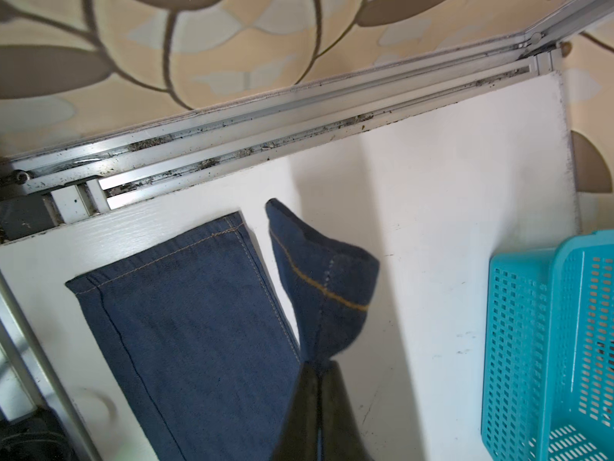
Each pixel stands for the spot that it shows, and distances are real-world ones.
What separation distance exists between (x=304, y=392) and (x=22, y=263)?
0.971 ft

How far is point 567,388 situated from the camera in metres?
0.423

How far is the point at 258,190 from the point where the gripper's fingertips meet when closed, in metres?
0.211

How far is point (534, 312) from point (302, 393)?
340mm

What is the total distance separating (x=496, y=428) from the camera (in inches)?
13.77

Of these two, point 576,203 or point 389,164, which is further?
point 576,203

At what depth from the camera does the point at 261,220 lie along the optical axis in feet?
0.922

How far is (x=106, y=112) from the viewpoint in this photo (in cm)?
24.0

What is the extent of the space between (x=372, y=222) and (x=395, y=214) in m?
0.033

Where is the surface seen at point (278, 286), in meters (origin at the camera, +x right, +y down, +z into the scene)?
(-0.031, 0.059, 0.292)

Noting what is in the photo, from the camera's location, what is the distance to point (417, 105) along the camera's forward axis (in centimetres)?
33.2

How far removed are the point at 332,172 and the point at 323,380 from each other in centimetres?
24.0

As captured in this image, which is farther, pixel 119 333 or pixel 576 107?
pixel 576 107

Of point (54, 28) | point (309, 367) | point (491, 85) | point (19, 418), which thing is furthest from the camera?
point (491, 85)

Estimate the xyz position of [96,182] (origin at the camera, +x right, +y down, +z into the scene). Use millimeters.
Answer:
(-203, -44, 261)

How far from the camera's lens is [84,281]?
0.249 m

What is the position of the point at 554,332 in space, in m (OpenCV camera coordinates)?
(0.261, 0.100, 0.258)

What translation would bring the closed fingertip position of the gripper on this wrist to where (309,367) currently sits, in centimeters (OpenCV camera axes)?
(-0.3, -0.8, -0.8)

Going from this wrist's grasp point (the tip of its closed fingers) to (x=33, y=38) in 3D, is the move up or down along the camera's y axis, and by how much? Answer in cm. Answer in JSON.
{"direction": "up", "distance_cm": 14.5}

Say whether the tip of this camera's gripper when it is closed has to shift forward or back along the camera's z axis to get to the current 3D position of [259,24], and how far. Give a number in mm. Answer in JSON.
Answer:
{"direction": "forward", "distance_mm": 91}

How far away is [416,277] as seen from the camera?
0.334 meters

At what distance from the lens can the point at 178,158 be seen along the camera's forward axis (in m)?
0.275

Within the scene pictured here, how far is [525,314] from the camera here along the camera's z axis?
0.969ft

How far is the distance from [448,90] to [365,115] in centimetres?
13.8

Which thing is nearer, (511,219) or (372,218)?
(372,218)

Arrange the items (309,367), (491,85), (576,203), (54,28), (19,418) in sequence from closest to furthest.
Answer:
(309,367) < (54,28) < (19,418) < (491,85) < (576,203)
